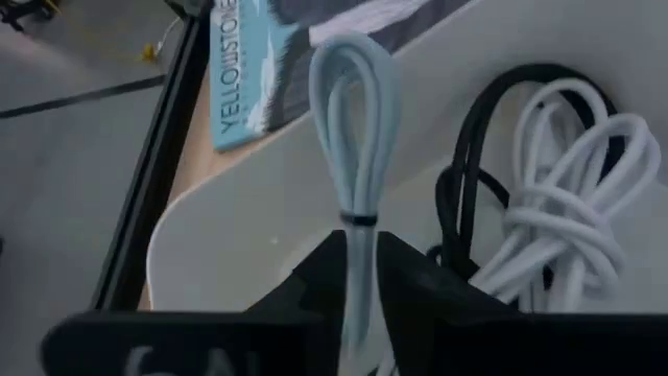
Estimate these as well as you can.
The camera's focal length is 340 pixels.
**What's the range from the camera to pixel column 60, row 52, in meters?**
2.338

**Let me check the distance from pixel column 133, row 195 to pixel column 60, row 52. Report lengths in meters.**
2.927

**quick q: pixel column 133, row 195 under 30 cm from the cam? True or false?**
True.

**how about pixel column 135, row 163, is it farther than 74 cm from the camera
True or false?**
True.

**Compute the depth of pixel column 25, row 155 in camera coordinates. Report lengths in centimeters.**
202.0

